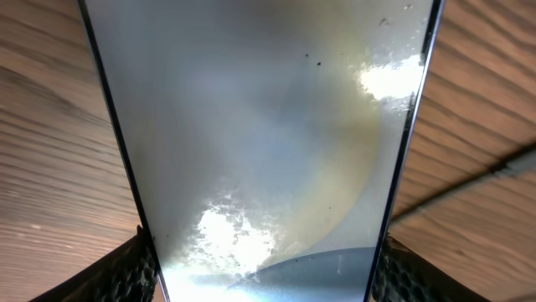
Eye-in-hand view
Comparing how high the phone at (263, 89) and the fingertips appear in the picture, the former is higher.
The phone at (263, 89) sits 57 millimeters from the gripper's fingertips.
